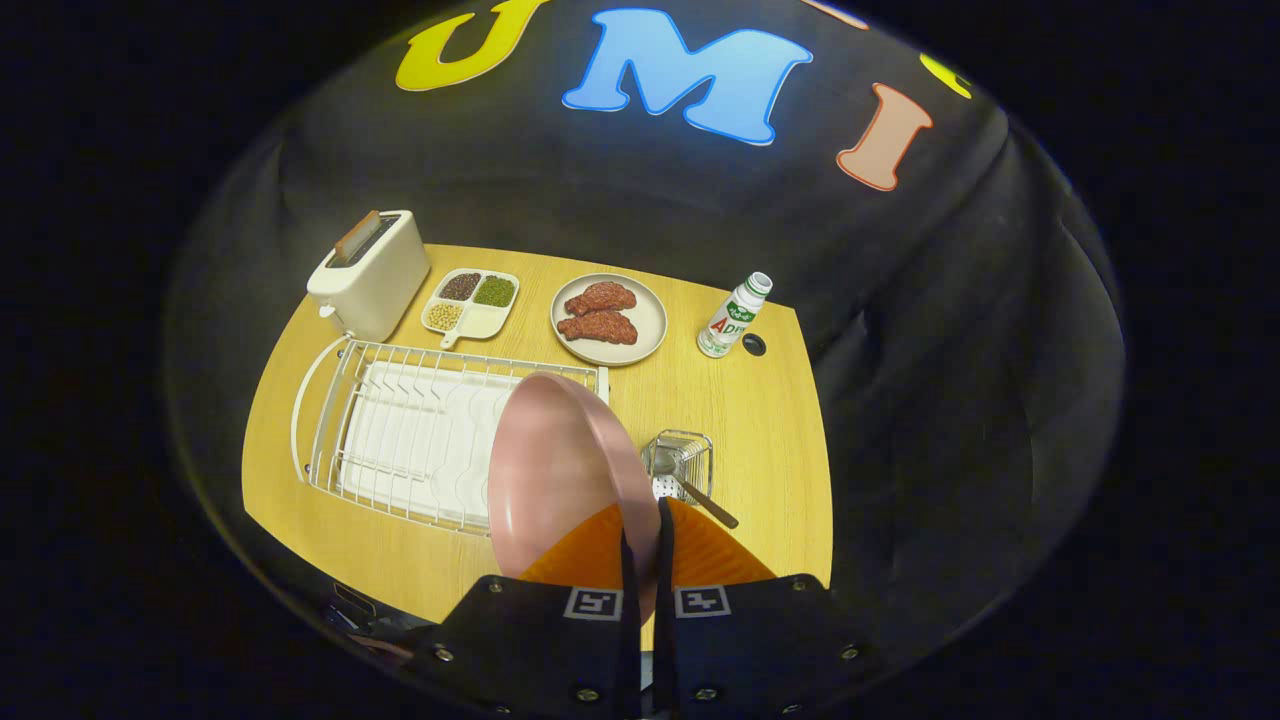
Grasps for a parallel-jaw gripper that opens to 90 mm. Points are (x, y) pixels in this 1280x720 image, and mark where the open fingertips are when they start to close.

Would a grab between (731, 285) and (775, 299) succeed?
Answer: Yes

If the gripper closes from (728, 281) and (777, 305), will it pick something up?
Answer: Yes

